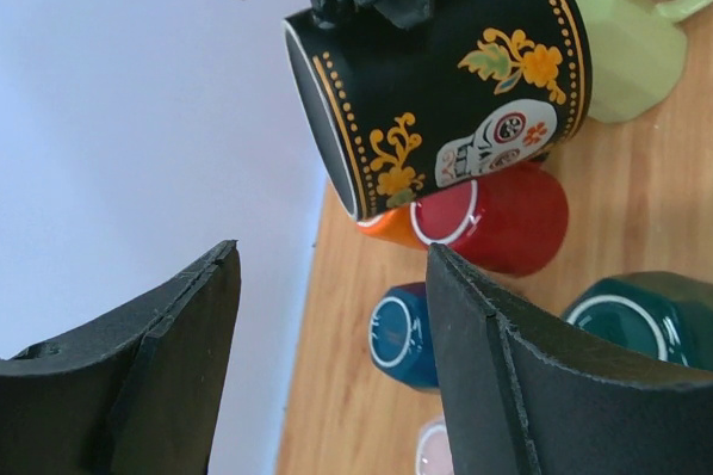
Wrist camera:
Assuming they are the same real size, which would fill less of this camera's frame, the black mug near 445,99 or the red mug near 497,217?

the red mug

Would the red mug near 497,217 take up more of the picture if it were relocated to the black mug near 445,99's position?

yes

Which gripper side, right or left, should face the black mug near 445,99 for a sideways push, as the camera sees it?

right

